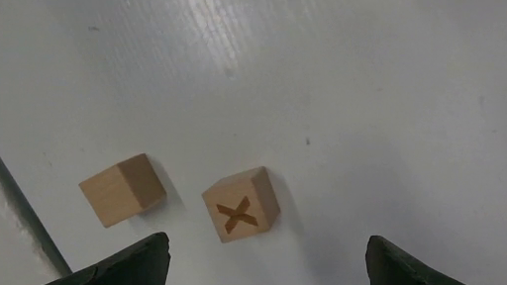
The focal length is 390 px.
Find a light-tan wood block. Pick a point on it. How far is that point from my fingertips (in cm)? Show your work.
Where the fingertips would meet: pixel (266, 243), depth ≈ 14.9 cm
Light-tan wood block: pixel (128, 187), depth ≈ 21.4 cm
Ahead = object depth - fingertip depth = 21.4 - 14.9 = 6.5 cm
Right of the fingertips ≈ -7.9 cm
Down from the fingertips ≈ -2.2 cm
Distance = √(ahead² + right² + down²) = √(6.5² + (-7.9)² + (-2.2)²) = 10.5 cm
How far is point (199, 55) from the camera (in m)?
0.213
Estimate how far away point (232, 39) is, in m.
0.207
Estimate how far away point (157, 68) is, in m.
0.220
